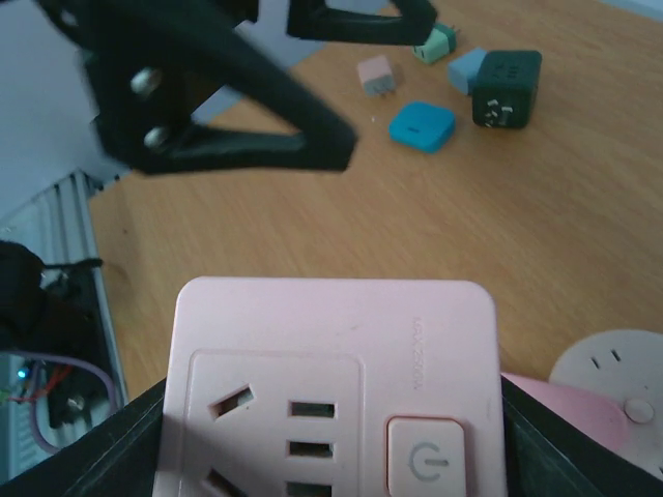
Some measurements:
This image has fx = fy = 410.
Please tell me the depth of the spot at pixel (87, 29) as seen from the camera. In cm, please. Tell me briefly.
Maybe 10.7 centimetres.

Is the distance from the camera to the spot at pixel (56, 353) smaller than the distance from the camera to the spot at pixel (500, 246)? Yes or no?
no

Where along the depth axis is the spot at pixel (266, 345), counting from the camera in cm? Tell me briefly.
About 7.1 centimetres from the camera.

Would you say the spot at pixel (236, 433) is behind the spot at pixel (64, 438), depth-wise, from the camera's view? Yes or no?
no

